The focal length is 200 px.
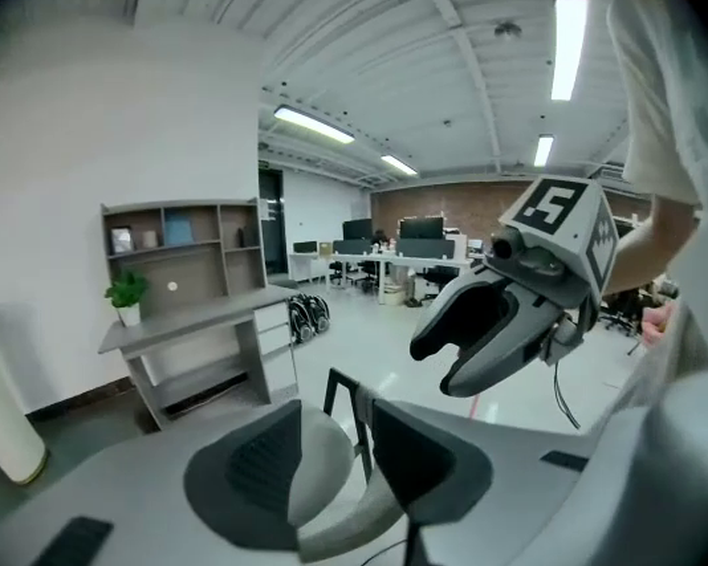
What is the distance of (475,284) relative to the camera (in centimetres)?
17.3

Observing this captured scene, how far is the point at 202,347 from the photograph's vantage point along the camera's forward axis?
3.297 ft

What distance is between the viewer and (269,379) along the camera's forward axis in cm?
101.6

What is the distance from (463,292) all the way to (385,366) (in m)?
1.479

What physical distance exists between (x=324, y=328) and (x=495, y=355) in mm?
2036

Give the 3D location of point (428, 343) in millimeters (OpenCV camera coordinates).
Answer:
(67, 53, 166)

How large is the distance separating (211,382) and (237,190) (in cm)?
119.8

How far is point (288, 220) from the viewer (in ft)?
12.878

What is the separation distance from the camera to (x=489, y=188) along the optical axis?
12.350ft

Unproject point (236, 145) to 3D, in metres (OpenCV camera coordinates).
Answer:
(-0.735, -0.921, 1.046)

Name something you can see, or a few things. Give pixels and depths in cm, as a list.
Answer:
- desk (198, 317): 71.8 cm

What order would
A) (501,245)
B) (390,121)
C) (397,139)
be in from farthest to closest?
(397,139) > (390,121) > (501,245)

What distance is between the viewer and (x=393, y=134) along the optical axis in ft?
9.449

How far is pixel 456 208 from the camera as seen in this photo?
429.0 cm

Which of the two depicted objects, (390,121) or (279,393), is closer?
(279,393)

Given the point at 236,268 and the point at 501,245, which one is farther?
the point at 236,268

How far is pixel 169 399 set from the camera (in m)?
0.672

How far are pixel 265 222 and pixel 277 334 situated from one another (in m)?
3.201
